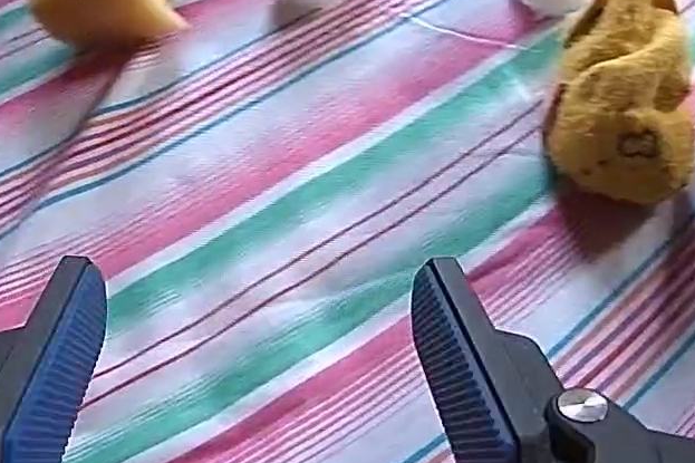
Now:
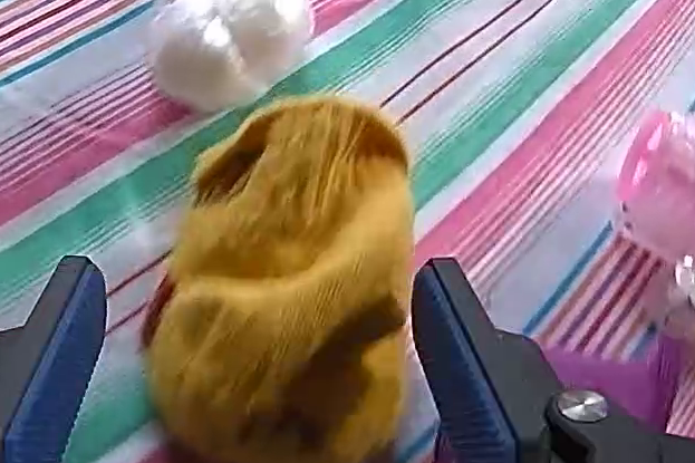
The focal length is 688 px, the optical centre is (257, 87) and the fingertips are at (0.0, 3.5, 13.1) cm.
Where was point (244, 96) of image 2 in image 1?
[579, 0]
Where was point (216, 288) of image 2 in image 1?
[598, 65]
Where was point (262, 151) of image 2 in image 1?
[607, 4]
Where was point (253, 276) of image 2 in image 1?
[615, 56]
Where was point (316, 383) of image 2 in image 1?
[658, 112]
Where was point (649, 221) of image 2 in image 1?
out of view
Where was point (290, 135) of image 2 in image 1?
out of view
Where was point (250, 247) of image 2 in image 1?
[610, 46]
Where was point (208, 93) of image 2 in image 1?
[559, 0]
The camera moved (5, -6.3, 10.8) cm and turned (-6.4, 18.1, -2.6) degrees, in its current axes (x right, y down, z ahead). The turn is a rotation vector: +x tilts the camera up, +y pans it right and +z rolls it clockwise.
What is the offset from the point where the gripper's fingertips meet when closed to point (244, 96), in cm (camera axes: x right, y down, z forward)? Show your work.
Match in image 1: (579, 0)
Lens distortion: noticeable, but triangulation still works here
Without the rotation = (579, 0) rotated by (6.4, -18.1, 2.6) degrees = (349, -60)
Disparity in y = -60 - 96 = -156 px
Pixels from centre = -60 - 87 = -147 px
Depth = (focal length * move down - pixels from centre * move ahead) / disparity = (688 * (-6.3) - (-147) * 10.8) / (-156) = (-4334.4 - (-1587.6)) / (-156) = -2746.8 / (-156) = 17.6 cm
Right of the camera = (x - centre x) * depth / focal length = (244 - 257) * 17.6 / 688 = -0.3 cm
Down from the camera = (y - centre y) * depth / focal length = (96 - 87) * 17.6 / 688 = 0.2 cm
Offset = (right, down, depth) - fingertips = (-0.3, 0.2, 17.6) - (0.0, 3.5, 13.1) = (-0.3, -3.3, 4.5) cm
Is that point where the fingertips would close? no
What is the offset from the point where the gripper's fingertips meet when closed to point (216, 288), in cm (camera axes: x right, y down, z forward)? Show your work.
Match in image 1: (598, 65)
Lens distortion: noticeable, but triangulation still works here
Without the rotation = (598, 65) rotated by (6.4, -18.1, 2.6) degrees = (361, 2)
Disparity in y = 2 - 288 = -286 px
Pixels from centre = 2 - 87 = -85 px
Depth = (focal length * move down - pixels from centre * move ahead) / disparity = (688 * (-6.3) - (-85) * 10.8) / (-286) = (-4334.4 - (-918)) / (-286) = -3416.4 / (-286) = 11.9 cm
Right of the camera = (x - centre x) * depth / focal length = (216 - 257) * 11.9 / 688 = -0.7 cm
Down from the camera = (y - centre y) * depth / focal length = (288 - 87) * 11.9 / 688 = 3.5 cm
Offset = (right, down, depth) - fingertips = (-0.7, 3.5, 11.9) - (0.0, 3.5, 13.1) = (-0.7, 0.0, -1.2) cm
Is that point where the fingertips would close? yes
